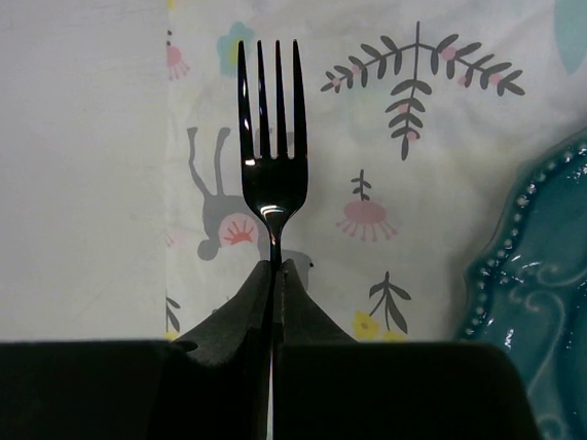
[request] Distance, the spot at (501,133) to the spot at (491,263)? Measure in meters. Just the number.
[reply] 0.048
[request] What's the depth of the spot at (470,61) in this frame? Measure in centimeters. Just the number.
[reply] 14.6
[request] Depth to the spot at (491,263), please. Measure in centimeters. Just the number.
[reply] 13.5
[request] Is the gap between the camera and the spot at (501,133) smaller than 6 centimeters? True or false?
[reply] false
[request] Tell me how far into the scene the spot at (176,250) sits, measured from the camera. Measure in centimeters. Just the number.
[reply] 23.5
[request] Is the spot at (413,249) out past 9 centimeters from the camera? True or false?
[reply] true
